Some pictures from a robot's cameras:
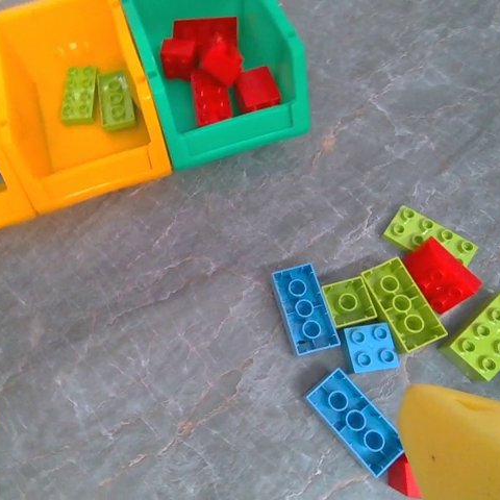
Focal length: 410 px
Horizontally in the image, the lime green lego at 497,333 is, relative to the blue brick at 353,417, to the right.
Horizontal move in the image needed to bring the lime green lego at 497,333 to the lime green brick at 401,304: left.
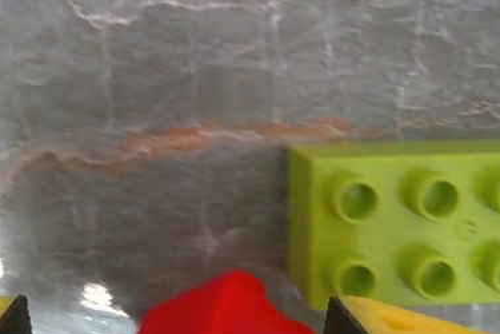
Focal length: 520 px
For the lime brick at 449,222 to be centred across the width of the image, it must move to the left.
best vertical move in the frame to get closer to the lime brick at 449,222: up
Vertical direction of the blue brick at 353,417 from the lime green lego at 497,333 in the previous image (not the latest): down
